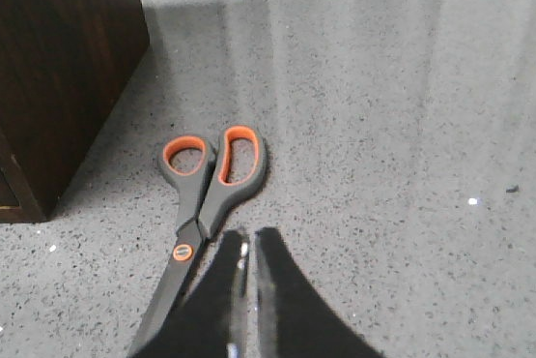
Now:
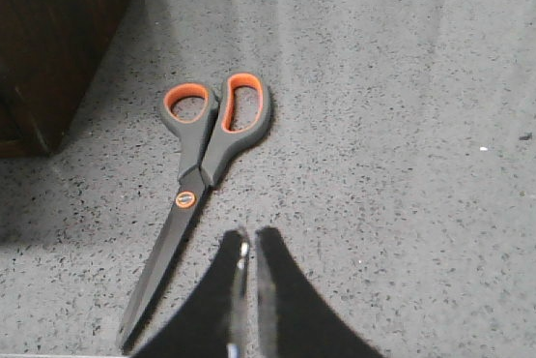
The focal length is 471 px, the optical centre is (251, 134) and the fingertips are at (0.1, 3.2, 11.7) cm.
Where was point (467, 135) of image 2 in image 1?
[457, 188]
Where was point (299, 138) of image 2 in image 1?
[294, 190]
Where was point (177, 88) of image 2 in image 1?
[175, 140]
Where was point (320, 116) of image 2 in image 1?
[314, 168]
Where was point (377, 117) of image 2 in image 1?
[369, 169]
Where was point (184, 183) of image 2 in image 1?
[182, 235]
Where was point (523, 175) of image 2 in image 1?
[511, 228]
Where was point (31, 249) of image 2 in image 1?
[29, 302]
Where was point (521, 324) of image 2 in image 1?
out of view
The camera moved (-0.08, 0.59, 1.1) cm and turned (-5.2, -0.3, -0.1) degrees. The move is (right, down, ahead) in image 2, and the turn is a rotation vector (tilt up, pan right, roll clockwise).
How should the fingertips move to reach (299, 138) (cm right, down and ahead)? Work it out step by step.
Same point in image 1: (294, 190)
Lens distortion: small
Without the rotation = (294, 190) rotated by (5.2, 0.3, 0.1) degrees = (296, 147)
Parallax in y = 147 - 138 = 9 px, too small to triangulate
Depth ≈ 30.1 cm
Right of the camera = (x - centre x) · depth / focal length = (299 - 251) · 30.1 / 471 = 3.1 cm
Down from the camera = (y - centre y) · depth / focal length = (138 - 134) · 30.1 / 471 = 0.3 cm
From the fingertips = (right, down, depth) - fingertips = (3.1, 0.3, 30.1) - (0.1, 3.2, 11.7) = (3.0, -2.9, 18.4) cm
Between the fingers? no
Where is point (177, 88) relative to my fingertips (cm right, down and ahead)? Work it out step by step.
Same point in image 1: (175, 140)
Lens distortion: small
Without the rotation = (175, 140) rotated by (5.2, 0.3, 0.1) degrees = (177, 97)
Parallax in y = 97 - 88 = 9 px, too small to triangulate
Depth ≈ 33.5 cm
Right of the camera = (x - centre x) · depth / focal length = (177 - 251) · 33.5 / 471 = -5.3 cm
Down from the camera = (y - centre y) · depth / focal length = (88 - 134) · 33.5 / 471 = -3.3 cm
From the fingertips = (right, down, depth) - fingertips = (-5.3, -3.3, 33.5) - (0.1, 3.2, 11.7) = (-5.4, -6.5, 21.8) cm
Between the fingers? no
